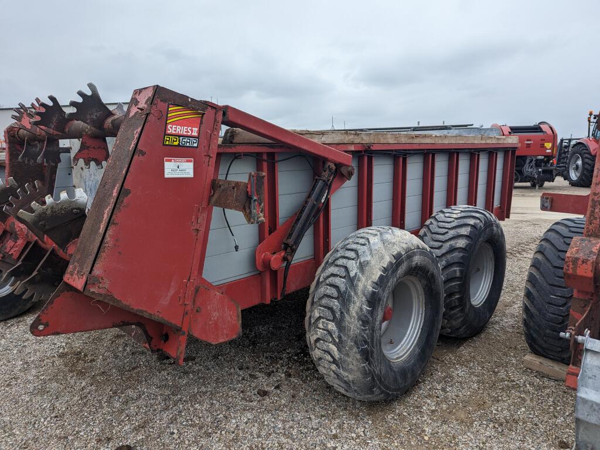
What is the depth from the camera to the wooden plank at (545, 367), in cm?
315.0
